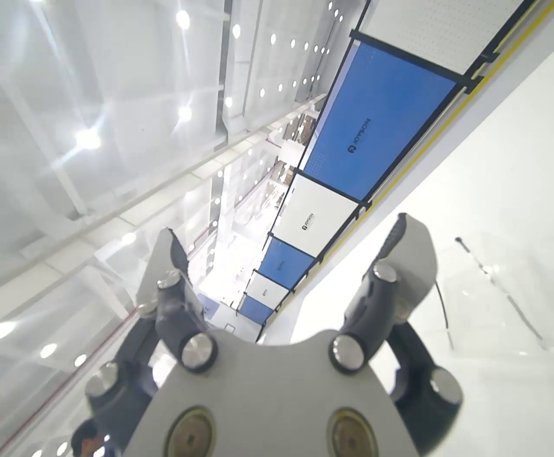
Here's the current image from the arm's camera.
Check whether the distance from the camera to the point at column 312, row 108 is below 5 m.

No

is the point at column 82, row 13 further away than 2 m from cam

Yes

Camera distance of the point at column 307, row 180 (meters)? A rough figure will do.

About 2.7 m

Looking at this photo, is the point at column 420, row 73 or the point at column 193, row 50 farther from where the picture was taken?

The point at column 193, row 50

